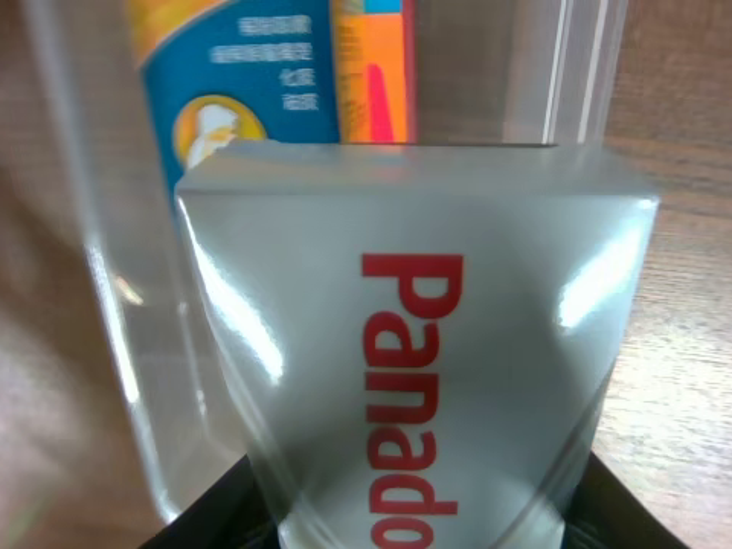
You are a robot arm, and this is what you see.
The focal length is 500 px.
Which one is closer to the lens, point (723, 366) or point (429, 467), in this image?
point (429, 467)
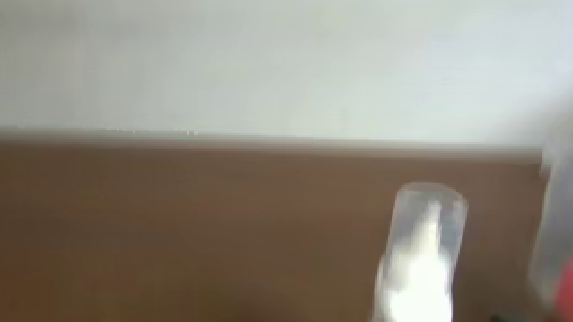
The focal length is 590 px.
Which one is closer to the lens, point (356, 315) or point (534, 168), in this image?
point (356, 315)
